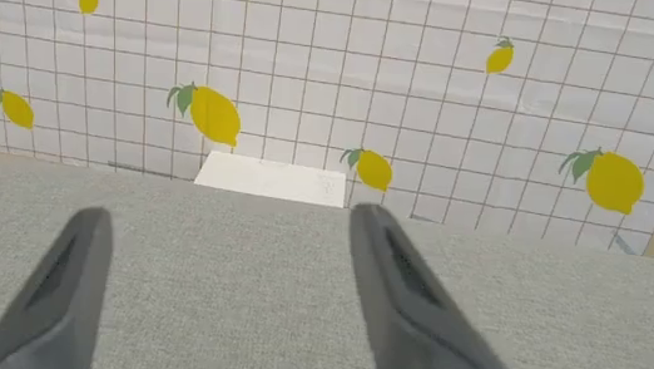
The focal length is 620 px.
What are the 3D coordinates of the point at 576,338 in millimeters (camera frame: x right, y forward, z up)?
(130, 352, -81)

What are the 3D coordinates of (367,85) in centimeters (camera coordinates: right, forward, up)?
(5.6, 91.7, 14.5)

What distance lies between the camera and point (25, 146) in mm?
967

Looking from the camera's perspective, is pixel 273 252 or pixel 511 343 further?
pixel 273 252

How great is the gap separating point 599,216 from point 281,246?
74.6cm

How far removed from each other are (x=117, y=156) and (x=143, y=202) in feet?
2.004

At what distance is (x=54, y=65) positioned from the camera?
91.5cm

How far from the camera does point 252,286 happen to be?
1.116ft

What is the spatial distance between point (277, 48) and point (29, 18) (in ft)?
1.272

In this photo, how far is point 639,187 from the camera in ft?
3.191

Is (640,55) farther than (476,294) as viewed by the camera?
Yes

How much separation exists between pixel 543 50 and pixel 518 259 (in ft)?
1.763

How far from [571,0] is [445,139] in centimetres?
24.2

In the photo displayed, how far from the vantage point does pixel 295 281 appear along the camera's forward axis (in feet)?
1.154

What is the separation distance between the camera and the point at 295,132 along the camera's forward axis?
95.4 cm

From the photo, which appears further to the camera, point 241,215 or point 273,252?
point 241,215

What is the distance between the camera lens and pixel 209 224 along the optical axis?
396 mm

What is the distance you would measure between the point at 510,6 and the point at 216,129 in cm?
44.8

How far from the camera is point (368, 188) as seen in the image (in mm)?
992

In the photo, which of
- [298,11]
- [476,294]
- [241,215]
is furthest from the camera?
[298,11]

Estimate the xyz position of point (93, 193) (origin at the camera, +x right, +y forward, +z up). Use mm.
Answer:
(-165, 413, -6)

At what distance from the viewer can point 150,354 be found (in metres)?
0.281

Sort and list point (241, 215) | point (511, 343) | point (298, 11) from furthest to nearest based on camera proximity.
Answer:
point (298, 11) → point (241, 215) → point (511, 343)
